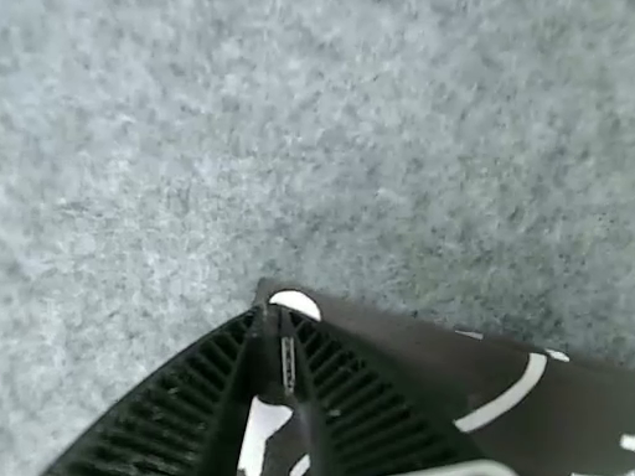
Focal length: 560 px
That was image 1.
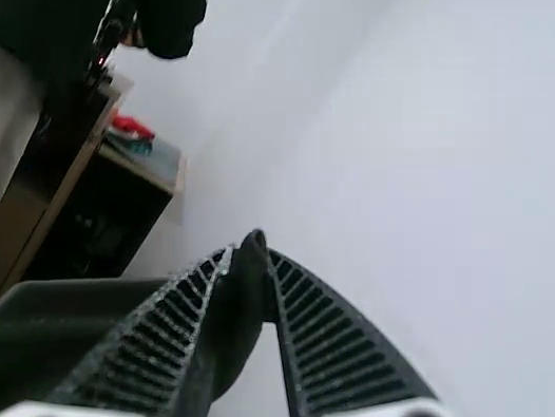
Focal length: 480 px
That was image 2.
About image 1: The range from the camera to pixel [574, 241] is 0.13 m.
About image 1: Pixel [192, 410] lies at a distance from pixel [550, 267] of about 0.09 m.
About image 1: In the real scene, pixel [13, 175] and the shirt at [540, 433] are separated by 0.13 m, point to point.
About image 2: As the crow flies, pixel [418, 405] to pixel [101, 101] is 1.10 m.
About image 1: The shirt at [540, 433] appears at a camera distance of 0.13 m.
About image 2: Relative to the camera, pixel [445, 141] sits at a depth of 0.83 m.
